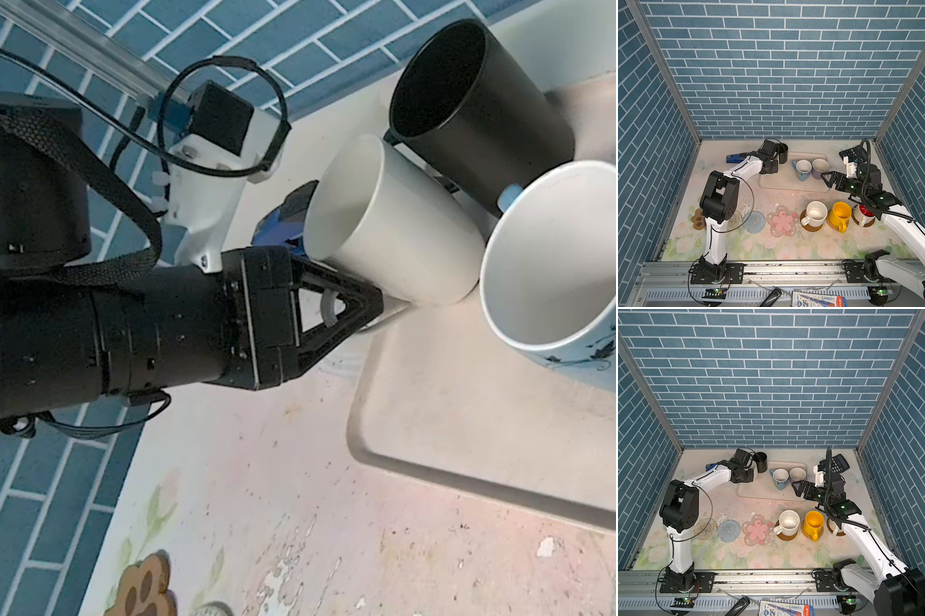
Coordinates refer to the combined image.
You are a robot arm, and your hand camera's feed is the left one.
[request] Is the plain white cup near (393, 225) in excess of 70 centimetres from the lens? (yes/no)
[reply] No
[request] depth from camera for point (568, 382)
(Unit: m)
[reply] 0.333 metres.
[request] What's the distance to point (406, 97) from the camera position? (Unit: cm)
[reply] Roughly 41.4 centimetres from the viewpoint.
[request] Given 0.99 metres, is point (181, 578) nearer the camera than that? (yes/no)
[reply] Yes
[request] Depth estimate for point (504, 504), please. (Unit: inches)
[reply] Estimated at 13.5 inches.
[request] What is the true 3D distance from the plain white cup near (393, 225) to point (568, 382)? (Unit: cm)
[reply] roughly 13.3 centimetres
